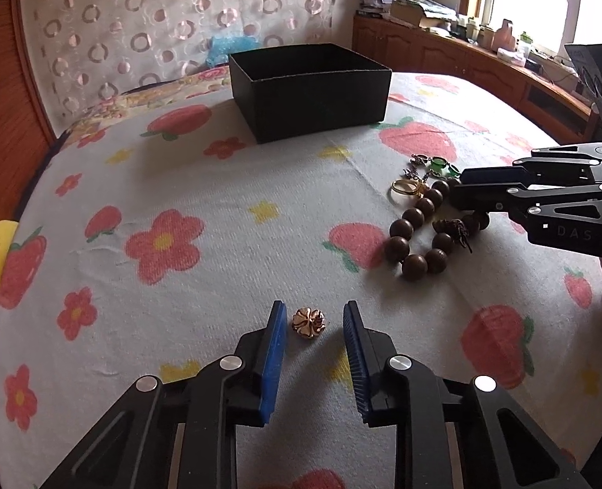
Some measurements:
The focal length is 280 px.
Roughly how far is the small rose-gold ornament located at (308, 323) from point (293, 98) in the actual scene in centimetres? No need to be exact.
17

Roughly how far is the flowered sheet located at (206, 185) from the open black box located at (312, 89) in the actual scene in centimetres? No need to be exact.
11

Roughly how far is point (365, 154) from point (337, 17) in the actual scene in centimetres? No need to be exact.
222

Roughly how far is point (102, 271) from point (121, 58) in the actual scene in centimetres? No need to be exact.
207

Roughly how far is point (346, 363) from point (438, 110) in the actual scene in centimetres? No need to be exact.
31

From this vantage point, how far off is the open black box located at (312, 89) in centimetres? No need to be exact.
20

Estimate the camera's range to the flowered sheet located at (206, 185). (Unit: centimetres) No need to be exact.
19

